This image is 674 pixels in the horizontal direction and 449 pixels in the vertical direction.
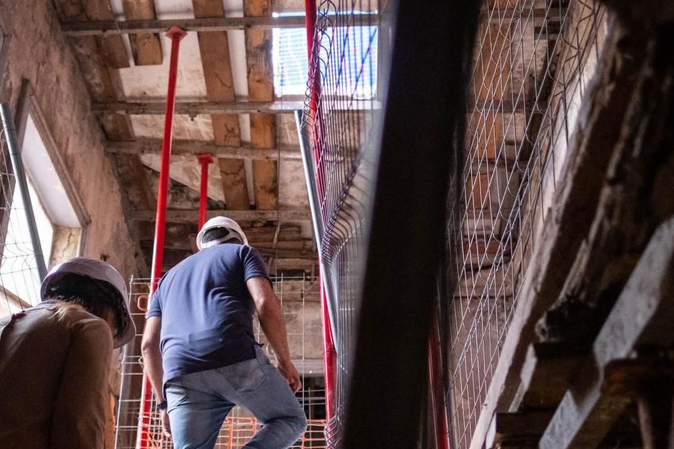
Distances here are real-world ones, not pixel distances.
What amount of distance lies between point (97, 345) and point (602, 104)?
1349mm

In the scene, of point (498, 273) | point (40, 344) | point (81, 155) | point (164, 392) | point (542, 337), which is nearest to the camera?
point (542, 337)

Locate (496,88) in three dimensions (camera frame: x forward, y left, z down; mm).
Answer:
(6074, -957, -824)

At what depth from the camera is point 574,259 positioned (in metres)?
1.40

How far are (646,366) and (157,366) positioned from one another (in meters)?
2.88

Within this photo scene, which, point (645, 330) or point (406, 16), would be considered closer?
point (406, 16)

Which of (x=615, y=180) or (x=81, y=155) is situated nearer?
(x=615, y=180)

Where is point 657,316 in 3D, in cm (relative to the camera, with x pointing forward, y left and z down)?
(124, -39, 12)

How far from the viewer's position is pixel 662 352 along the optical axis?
1319 millimetres

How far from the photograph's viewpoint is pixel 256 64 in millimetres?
7710

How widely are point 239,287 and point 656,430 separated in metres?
2.58

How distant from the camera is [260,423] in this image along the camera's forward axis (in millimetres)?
3713

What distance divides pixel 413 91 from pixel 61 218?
742 centimetres

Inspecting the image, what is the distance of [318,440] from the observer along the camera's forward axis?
8215 mm

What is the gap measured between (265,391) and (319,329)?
6.47 m

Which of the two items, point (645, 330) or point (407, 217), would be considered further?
point (645, 330)

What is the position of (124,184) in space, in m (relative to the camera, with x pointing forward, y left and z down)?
(9.11, 2.06, -0.39)

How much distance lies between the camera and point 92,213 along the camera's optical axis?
26.2 ft

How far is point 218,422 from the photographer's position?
3542 millimetres

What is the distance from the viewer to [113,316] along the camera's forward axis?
8.22 feet

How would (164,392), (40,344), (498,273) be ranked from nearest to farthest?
1. (40,344)
2. (164,392)
3. (498,273)

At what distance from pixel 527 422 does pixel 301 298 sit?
329 inches

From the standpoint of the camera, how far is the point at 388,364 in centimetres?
54
